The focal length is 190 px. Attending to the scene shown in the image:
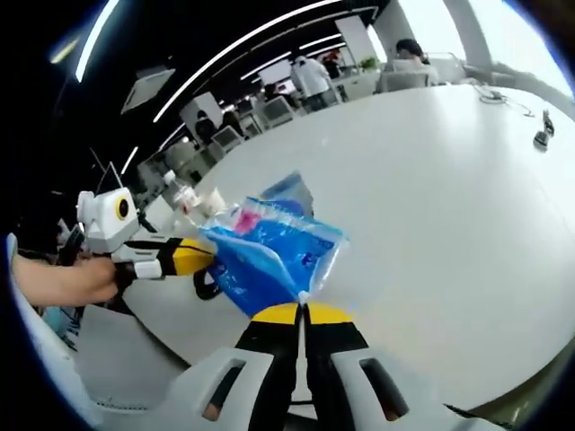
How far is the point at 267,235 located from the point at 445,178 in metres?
0.28

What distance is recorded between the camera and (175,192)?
15.38 inches

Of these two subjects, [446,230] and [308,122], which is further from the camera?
[308,122]

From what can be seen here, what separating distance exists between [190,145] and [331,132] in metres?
5.20

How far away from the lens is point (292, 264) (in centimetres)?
14.8

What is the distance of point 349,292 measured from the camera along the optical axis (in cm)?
18.9

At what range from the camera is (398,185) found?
0.893 feet

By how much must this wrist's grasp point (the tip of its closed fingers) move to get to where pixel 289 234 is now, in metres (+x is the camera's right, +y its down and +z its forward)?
(-0.020, -0.041, 0.040)

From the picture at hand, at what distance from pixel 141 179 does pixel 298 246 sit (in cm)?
571.7

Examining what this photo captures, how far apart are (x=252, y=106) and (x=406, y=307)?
4070mm

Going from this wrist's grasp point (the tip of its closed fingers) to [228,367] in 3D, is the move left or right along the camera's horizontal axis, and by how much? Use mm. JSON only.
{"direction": "left", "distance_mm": 35}

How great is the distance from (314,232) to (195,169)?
5.01 metres

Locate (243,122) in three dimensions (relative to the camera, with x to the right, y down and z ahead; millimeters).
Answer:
(-1149, -2010, 3489)

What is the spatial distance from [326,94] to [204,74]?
379.9cm

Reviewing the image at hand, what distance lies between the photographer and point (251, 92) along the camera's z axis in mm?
4238

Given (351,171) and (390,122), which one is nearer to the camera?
(351,171)

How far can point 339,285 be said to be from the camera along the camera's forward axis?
201mm

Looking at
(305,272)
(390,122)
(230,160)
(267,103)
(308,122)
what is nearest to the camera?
(305,272)

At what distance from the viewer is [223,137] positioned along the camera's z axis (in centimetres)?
288.3

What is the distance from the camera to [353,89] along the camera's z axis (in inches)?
95.44

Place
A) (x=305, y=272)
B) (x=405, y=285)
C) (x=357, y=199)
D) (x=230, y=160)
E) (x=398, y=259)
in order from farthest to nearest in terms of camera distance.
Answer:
(x=230, y=160), (x=357, y=199), (x=398, y=259), (x=405, y=285), (x=305, y=272)

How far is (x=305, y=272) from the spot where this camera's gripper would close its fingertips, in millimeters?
21

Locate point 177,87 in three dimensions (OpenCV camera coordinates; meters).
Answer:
(-2.952, -3.192, 3.067)

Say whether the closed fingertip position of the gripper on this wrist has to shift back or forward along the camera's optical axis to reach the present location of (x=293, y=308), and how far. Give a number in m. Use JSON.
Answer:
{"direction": "back", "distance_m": 0.030}

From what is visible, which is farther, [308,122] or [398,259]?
[308,122]

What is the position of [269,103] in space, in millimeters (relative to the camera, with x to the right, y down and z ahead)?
(-435, -1672, 2375)

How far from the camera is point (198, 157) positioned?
399.6 cm
